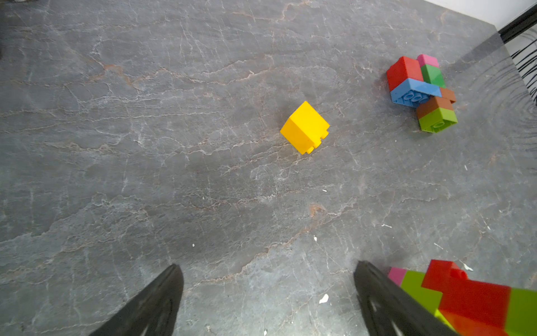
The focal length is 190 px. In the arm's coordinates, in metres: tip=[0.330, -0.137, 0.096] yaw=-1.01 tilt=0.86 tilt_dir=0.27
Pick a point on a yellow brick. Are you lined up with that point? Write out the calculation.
Yellow brick: pixel (304, 126)
Going straight down, the gripper lands at: (236, 259)
Gap right in the image ≈ 0.060 m
Gap up in the image ≈ 0.123 m
Image right, in the arm's axes = (cos(yaw), sin(yaw)) = (cos(-1.01), sin(-1.01)) = (0.532, -0.847)
Image up, in the arm's axes = (-sin(yaw), cos(yaw)) = (0.847, 0.532)
Move = gap right · image right + gap up · image up = 0.060 · (0.532, -0.847) + 0.123 · (0.847, 0.532) = (0.136, 0.015) m
Goal = tip + move = (0.330, -0.137) + (0.136, 0.015) = (0.466, -0.122) m
Length of the move = √(0.136² + 0.015²) = 0.137 m
Lined up (within 0.02 m)? 0.137 ≥ 0.02, so no
